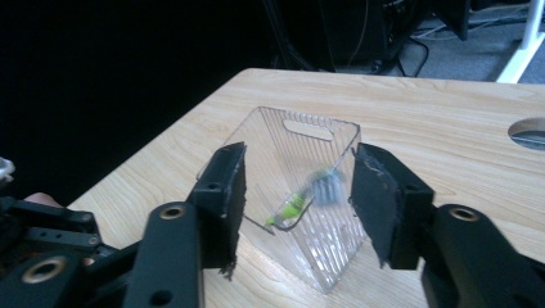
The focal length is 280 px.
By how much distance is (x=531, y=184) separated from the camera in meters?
0.236

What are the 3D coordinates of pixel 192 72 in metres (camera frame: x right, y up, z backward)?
(-0.352, 0.358, -1.230)

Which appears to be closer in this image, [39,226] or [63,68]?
[39,226]

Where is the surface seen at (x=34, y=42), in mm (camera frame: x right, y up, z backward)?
(-712, 332, -830)

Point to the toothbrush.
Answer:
[309, 195]

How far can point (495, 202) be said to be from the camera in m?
0.235

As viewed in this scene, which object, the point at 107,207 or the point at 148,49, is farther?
the point at 148,49

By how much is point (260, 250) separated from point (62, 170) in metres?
0.966

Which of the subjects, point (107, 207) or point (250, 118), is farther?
point (107, 207)

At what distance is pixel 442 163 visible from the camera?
0.282m

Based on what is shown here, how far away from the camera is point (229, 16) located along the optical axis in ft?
4.286

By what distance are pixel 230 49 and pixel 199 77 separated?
0.222 m

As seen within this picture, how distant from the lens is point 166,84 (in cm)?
115.3

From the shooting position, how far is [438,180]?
27.0 cm

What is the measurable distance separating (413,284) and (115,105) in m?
1.101

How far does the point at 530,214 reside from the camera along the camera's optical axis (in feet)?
0.718

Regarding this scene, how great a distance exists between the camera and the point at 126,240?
1.208 ft

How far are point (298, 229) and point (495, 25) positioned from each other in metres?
2.005
